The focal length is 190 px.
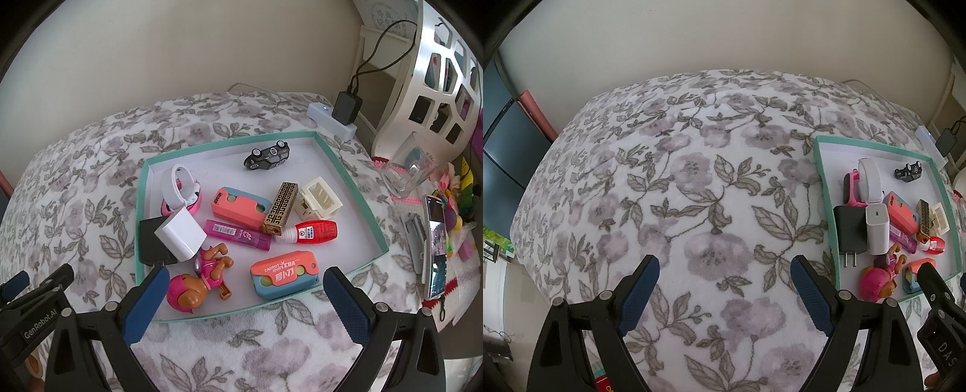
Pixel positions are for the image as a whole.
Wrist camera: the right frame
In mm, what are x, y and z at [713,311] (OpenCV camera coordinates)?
(-11, 113, 179)

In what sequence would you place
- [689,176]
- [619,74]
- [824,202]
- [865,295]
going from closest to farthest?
[865,295]
[824,202]
[689,176]
[619,74]

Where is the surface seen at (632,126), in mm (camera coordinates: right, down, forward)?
(-209, -184, 360)

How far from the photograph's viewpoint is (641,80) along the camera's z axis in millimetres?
522

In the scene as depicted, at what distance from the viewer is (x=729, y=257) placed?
20.4 centimetres

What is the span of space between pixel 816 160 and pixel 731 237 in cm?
16.1

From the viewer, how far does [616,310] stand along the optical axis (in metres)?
0.061

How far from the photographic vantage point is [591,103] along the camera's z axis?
21.26 inches

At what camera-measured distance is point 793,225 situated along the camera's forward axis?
8.22 inches

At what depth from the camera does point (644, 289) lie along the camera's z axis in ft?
0.282

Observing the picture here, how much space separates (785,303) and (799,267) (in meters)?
0.101

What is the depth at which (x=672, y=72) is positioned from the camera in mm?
485

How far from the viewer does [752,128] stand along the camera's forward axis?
0.290 m

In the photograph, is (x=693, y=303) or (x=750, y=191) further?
(x=750, y=191)

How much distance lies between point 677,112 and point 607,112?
0.988ft

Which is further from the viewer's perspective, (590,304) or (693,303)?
(693,303)

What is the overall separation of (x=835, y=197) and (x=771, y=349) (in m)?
0.199
